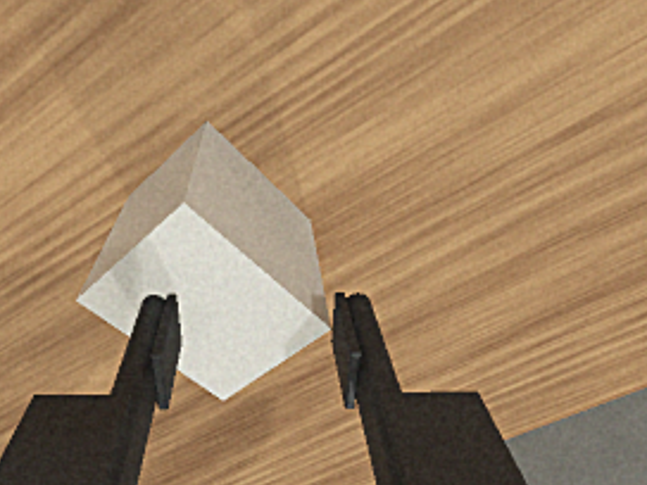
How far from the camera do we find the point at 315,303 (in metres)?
0.115

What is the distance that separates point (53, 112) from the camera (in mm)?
125

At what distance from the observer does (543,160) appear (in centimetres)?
15.5

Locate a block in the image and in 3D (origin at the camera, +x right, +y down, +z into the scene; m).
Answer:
[215, 265], at (-0.024, 0.004, 0.100)

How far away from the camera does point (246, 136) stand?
0.450ft

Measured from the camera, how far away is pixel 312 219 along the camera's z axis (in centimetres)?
15.6

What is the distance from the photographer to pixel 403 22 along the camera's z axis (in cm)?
12.6
